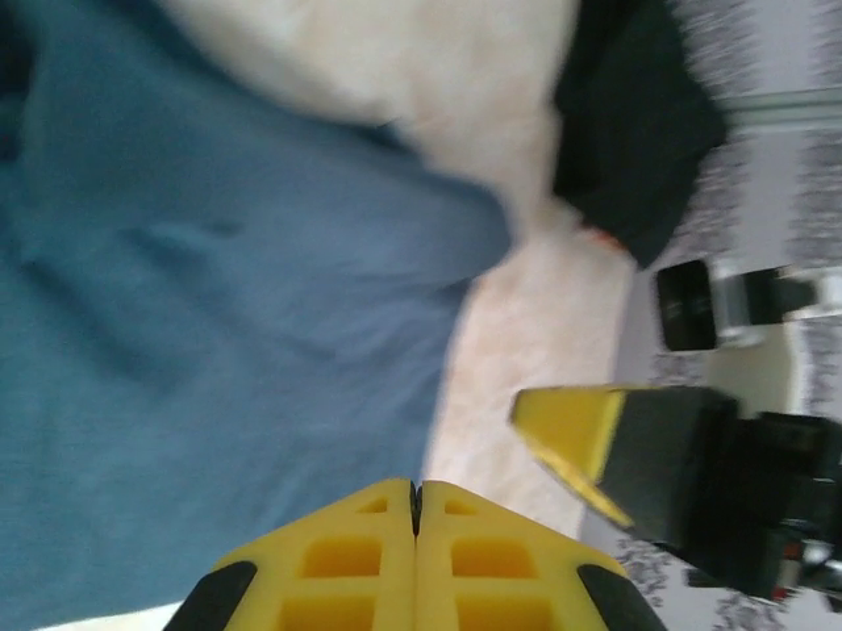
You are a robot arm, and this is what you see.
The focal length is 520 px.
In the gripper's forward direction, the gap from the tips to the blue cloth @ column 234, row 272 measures 13.8 centimetres.
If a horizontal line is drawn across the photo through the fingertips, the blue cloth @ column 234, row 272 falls above it.
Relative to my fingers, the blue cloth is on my left.
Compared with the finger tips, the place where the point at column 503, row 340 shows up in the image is higher.
